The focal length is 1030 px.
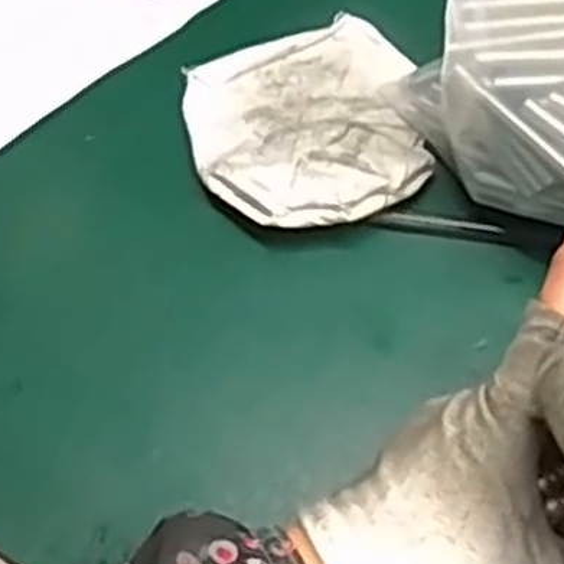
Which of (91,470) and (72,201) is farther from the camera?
(72,201)

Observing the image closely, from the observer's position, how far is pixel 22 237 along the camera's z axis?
1.491ft

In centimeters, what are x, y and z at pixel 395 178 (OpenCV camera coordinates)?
(4.7, -4.3, 42.1)

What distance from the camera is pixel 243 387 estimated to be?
1.352ft

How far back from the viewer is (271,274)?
429mm

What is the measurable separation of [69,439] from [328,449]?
9.8 cm

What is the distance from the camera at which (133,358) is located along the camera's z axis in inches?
16.61

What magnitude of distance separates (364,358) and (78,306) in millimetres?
120

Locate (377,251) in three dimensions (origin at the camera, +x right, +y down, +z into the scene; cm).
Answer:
(4.0, -1.3, 42.7)

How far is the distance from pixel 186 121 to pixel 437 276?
5.32 inches

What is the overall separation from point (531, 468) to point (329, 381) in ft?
0.37

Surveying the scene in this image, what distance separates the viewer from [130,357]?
16.62 inches

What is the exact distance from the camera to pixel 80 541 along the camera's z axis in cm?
38.2

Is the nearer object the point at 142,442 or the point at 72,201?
the point at 142,442

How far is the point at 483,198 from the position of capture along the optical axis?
1.357 ft

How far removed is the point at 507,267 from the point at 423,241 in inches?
1.43

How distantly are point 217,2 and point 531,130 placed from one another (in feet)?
0.69

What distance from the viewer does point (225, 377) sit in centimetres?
41.5

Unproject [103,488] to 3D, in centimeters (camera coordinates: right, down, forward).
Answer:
(-6.4, 7.5, 39.5)

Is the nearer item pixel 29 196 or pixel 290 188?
pixel 290 188

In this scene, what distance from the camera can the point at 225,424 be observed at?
0.41 m
